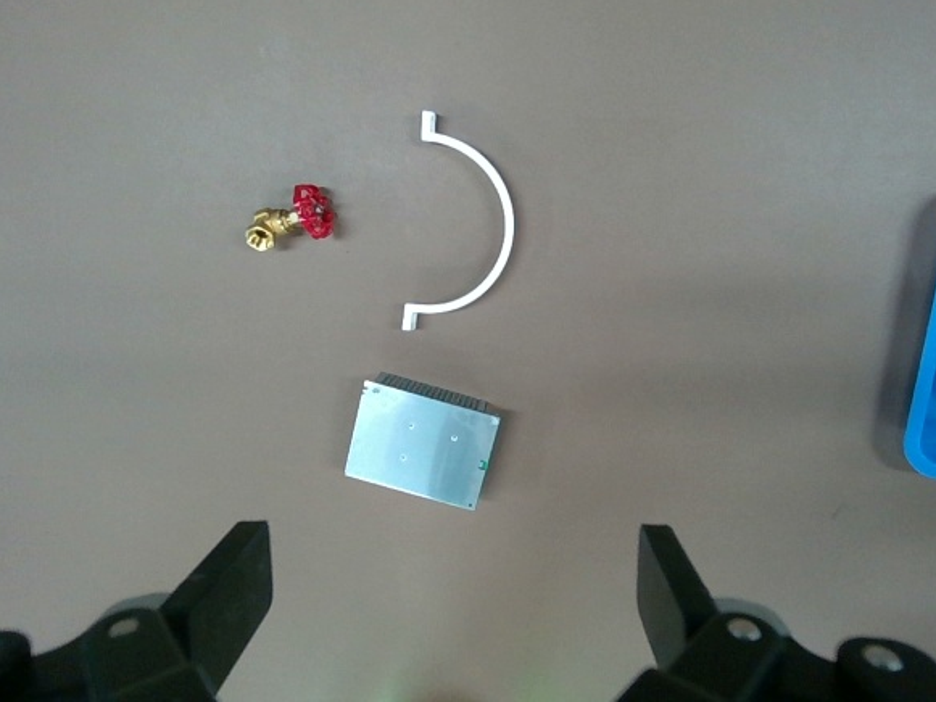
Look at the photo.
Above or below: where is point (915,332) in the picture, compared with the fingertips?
above
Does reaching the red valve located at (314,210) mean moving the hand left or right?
left
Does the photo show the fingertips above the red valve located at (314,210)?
no
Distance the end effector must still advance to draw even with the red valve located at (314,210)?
39.7 cm
